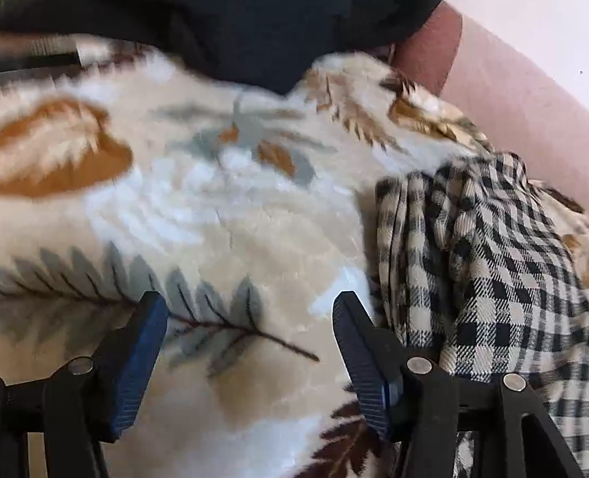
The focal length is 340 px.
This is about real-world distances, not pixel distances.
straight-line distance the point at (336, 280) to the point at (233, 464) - 12cm
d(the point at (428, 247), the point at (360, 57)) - 37cm
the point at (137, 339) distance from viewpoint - 8cm
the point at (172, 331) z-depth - 16cm
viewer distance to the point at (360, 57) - 46cm
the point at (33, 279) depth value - 14cm
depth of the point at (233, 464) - 13cm
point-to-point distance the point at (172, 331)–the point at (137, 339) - 8cm
